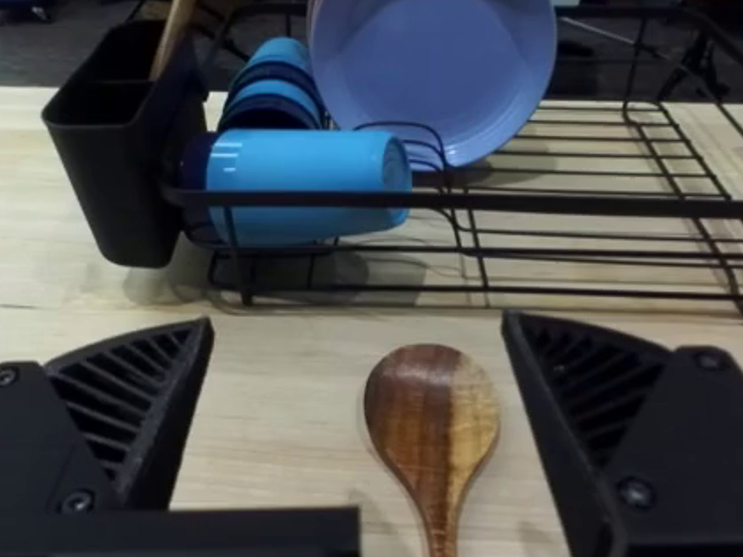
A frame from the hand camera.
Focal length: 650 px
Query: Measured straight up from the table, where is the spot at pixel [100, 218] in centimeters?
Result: 7.1
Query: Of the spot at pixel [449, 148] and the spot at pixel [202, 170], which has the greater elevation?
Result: spot at pixel [202, 170]
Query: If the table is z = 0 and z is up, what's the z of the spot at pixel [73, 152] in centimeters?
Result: 11.7
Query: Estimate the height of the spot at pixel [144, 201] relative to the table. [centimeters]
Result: 8.5
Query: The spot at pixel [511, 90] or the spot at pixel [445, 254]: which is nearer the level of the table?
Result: spot at pixel [445, 254]
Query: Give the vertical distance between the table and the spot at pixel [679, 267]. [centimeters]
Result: 0.0
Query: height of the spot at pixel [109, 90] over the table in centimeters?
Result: 11.7
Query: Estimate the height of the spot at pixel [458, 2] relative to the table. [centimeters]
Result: 13.1
